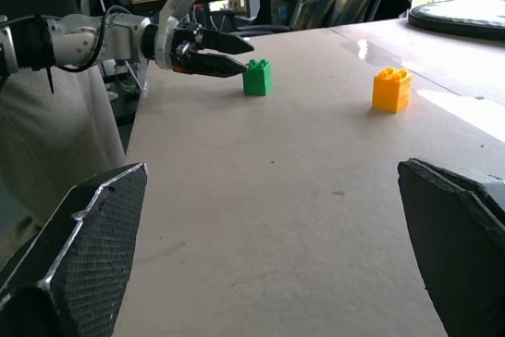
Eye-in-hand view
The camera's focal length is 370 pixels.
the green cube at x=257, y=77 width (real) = 3.7 cm.
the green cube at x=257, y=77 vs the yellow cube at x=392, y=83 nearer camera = The yellow cube.
